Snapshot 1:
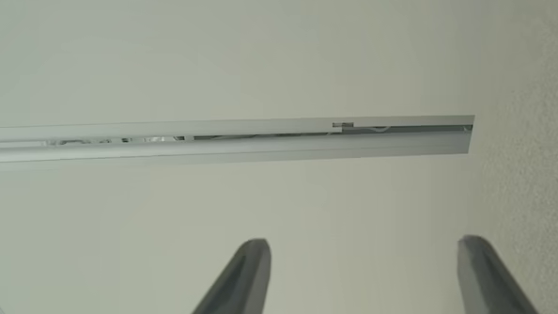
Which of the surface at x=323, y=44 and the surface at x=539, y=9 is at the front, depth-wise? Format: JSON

{"answer": "surface at x=539, y=9"}

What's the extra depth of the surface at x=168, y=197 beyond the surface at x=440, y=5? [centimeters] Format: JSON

{"answer_cm": 21.9}

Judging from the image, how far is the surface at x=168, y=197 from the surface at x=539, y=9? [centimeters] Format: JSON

{"answer_cm": 73.0}

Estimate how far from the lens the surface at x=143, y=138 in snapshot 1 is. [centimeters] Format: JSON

{"answer_cm": 83.3}

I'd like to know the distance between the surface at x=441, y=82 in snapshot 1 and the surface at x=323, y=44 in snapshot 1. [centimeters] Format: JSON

{"answer_cm": 19.5}

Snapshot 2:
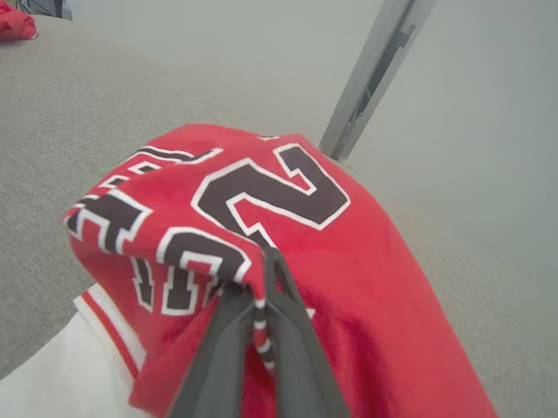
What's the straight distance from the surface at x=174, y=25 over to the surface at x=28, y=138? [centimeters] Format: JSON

{"answer_cm": 67.6}

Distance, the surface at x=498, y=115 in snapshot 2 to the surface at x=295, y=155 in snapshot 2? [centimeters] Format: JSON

{"answer_cm": 50.3}

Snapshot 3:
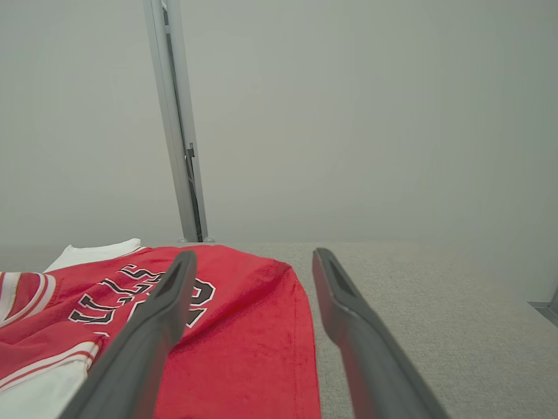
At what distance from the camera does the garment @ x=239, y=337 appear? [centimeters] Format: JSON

{"answer_cm": 26.2}

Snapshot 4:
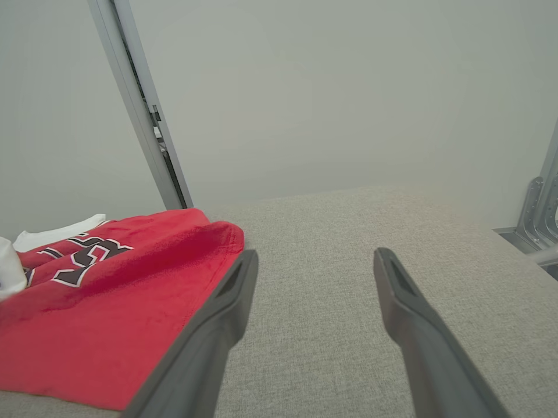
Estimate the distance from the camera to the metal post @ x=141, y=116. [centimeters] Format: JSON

{"answer_cm": 71.0}

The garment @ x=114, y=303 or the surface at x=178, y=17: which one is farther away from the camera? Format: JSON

{"answer": "surface at x=178, y=17"}

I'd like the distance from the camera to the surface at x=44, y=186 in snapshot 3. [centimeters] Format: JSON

{"answer_cm": 75.7}

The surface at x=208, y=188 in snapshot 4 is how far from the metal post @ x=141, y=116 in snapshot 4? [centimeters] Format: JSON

{"answer_cm": 21.8}

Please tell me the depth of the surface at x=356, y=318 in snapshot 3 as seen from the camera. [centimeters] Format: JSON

{"answer_cm": 7.4}

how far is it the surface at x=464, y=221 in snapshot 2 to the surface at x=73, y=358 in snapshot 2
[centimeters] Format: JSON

{"answer_cm": 65.3}

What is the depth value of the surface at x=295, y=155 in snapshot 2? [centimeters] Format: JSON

{"answer_cm": 15.0}

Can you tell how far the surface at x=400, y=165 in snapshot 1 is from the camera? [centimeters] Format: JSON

{"answer_cm": 80.5}

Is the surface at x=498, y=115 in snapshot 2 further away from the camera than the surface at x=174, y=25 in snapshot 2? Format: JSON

{"answer": false}

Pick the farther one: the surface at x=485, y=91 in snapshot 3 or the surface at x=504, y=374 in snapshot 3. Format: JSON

{"answer": "surface at x=485, y=91 in snapshot 3"}

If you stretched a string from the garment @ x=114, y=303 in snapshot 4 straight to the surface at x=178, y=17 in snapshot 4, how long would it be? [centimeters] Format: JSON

{"answer_cm": 59.1}

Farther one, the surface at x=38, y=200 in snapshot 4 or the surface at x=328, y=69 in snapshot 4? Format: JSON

{"answer": "surface at x=38, y=200 in snapshot 4"}

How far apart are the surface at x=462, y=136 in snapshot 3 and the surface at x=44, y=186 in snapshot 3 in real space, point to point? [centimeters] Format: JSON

{"answer_cm": 107.1}

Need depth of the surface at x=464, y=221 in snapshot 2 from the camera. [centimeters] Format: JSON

{"answer_cm": 58.5}

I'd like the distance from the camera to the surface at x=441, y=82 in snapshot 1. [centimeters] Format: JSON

{"answer_cm": 72.6}

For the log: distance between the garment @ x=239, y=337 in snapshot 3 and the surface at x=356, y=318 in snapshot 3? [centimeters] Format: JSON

{"answer_cm": 21.7}

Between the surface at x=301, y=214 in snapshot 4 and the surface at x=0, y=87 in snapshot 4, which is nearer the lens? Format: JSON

{"answer": "surface at x=301, y=214 in snapshot 4"}

